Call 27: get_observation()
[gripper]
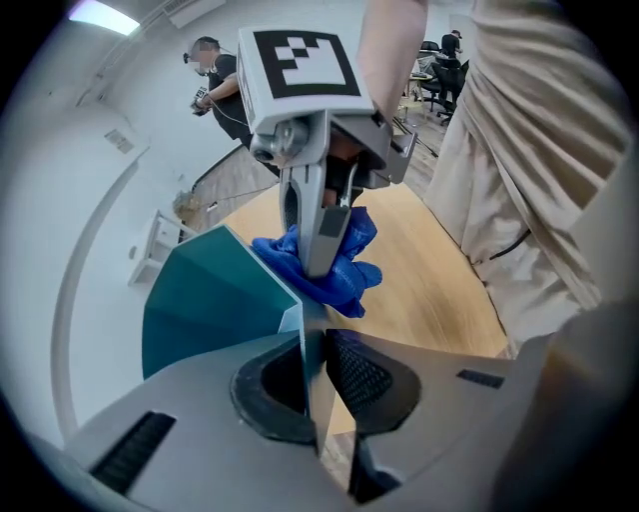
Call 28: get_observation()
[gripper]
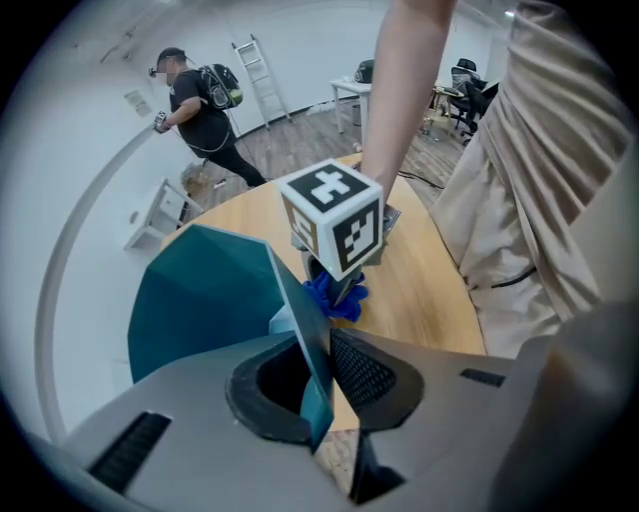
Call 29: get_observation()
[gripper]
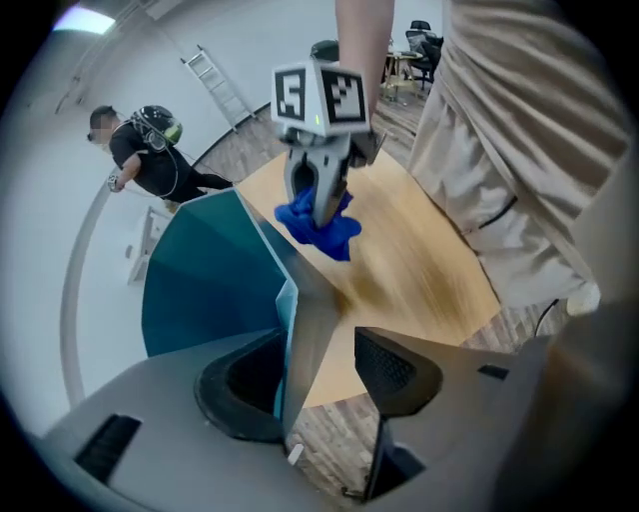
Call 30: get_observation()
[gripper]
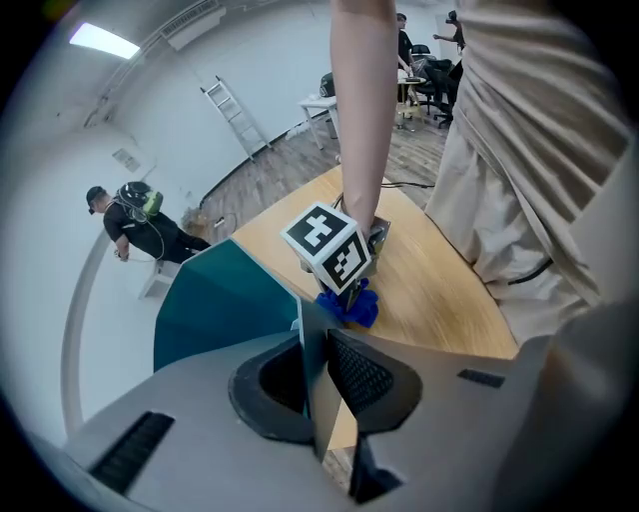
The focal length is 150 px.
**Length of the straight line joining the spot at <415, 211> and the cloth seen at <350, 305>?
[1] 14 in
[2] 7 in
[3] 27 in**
1

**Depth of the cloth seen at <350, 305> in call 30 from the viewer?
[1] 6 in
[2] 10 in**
2

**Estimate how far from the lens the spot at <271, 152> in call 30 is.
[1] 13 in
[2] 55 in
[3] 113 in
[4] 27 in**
3

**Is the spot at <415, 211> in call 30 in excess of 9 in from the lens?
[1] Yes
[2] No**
1

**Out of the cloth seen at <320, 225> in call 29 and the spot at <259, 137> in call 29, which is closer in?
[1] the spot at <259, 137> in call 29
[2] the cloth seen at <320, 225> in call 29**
2

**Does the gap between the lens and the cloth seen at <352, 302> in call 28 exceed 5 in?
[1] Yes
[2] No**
1

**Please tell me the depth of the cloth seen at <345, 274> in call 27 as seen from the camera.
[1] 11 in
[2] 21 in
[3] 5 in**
3

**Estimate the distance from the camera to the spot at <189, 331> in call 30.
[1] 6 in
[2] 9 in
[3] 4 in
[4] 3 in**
1

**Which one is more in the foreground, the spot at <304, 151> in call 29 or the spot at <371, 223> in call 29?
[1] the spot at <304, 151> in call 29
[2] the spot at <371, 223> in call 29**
1

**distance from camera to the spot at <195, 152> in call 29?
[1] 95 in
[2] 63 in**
1

